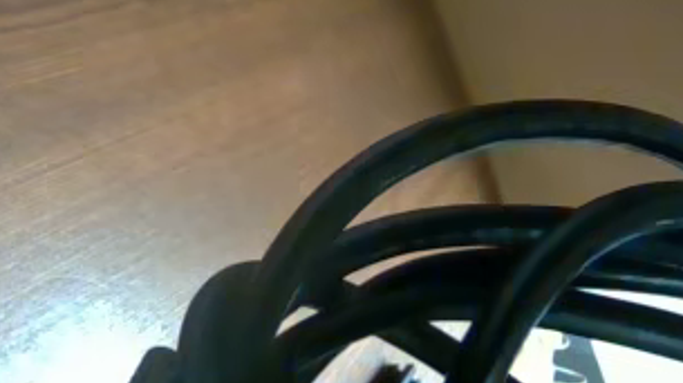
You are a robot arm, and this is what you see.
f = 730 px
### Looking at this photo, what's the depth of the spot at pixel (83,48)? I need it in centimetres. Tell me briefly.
Roughly 38.3 cm.

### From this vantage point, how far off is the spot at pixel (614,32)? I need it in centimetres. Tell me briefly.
78.9 cm or so.

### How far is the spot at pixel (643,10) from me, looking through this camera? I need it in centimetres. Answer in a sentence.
Its depth is about 77.0 cm.

